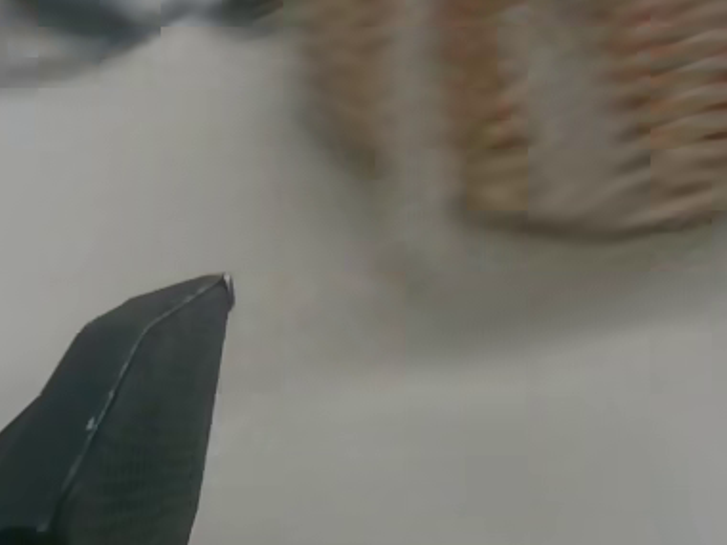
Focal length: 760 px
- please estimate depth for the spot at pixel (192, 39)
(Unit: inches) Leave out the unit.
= 13.8
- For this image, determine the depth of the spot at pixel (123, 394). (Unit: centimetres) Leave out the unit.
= 6.8
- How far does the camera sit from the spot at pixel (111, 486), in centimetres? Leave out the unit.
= 6.5
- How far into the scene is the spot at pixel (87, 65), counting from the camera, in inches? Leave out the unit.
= 13.5
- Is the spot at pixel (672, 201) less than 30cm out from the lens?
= Yes.
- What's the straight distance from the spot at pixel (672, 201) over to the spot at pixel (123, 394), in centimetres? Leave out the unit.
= 17.1
